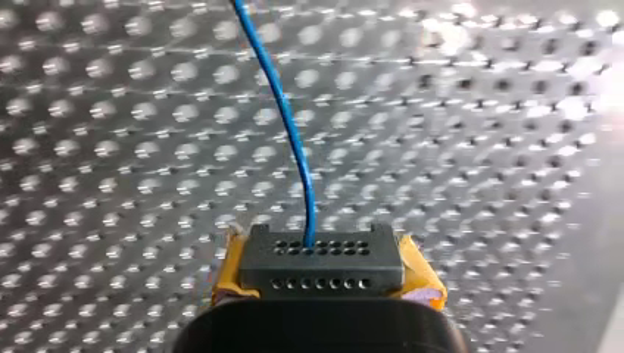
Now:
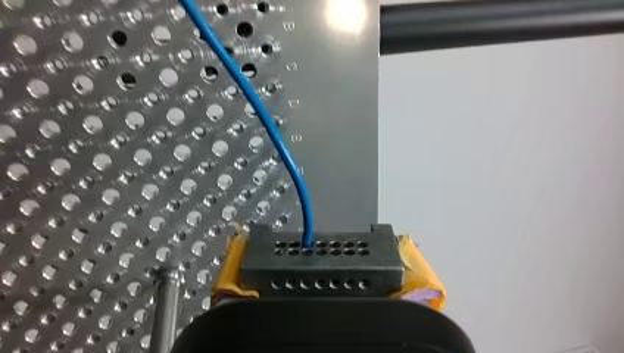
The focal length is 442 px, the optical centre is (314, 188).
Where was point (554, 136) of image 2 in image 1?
out of view
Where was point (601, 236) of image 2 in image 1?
out of view
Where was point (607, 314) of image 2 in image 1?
out of view
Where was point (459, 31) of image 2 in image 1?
out of view
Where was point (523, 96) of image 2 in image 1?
out of view
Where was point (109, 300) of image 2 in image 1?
hidden
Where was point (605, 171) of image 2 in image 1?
out of view
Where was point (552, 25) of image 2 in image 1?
out of view
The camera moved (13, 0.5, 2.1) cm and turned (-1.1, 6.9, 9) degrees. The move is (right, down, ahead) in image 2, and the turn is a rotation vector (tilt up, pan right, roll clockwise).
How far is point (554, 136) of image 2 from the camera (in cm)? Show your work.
In image 1: out of view, so can't triangulate
Estimated depth ≈ 93.3 cm
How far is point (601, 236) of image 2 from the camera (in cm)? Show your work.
In image 1: out of view, so can't triangulate
Estimated depth ≈ 119.4 cm
